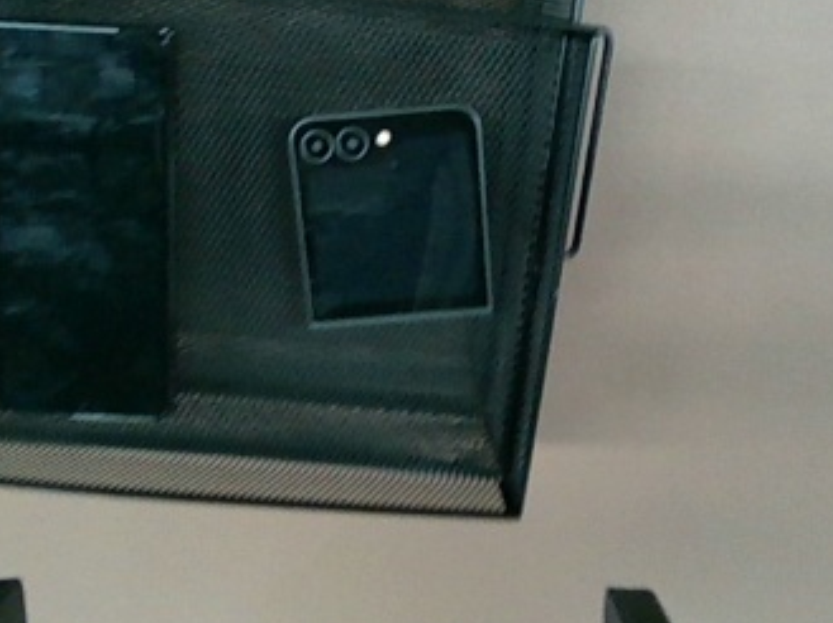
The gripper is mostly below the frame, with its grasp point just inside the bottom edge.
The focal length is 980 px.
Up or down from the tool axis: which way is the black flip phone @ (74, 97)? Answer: up
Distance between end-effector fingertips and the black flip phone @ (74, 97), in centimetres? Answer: around 25.5 centimeters
